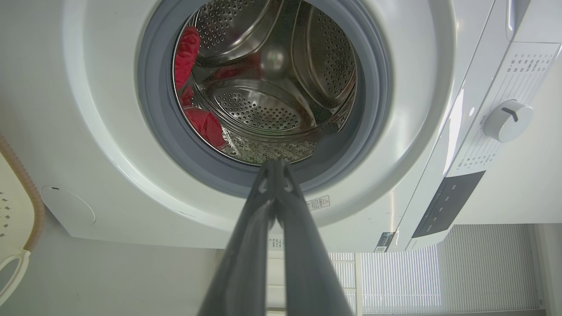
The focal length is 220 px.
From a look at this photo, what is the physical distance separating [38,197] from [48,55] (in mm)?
211

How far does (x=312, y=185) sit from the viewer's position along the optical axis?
1.253 ft

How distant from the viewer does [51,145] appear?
338mm

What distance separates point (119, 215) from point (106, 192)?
6.2 cm

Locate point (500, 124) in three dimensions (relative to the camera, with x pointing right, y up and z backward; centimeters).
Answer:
(29.7, 3.7, -27.9)

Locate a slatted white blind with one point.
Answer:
(439, 271)

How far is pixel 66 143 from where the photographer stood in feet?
1.09

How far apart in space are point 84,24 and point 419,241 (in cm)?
65.7

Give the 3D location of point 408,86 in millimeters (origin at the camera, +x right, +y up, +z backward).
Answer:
(171, 87, -286)

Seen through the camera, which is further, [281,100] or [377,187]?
[281,100]

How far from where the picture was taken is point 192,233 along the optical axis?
1.440 ft

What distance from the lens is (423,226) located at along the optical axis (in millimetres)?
414

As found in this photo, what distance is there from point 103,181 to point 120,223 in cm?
11.3

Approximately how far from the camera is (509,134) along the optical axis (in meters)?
0.28

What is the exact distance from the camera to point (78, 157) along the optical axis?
34.8cm

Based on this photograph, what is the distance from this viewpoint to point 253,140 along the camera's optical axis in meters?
0.76

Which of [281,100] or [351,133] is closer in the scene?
[351,133]

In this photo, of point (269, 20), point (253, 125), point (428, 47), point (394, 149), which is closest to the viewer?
point (428, 47)
